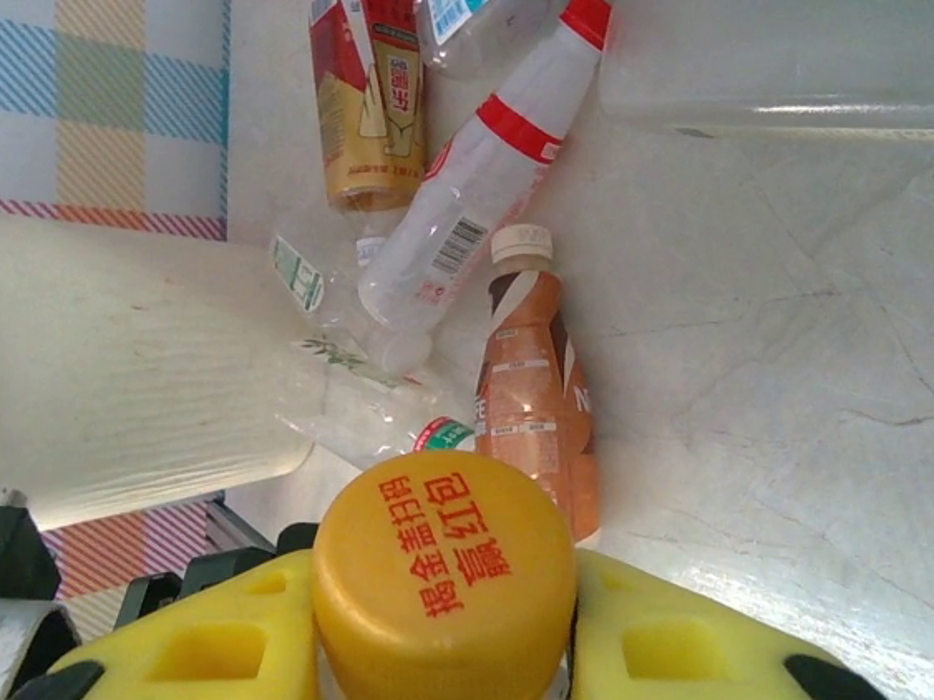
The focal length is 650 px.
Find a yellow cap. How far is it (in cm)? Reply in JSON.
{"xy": [443, 556], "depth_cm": 7.4}
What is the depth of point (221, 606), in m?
0.075
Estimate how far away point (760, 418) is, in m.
0.269
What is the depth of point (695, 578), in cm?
29.5
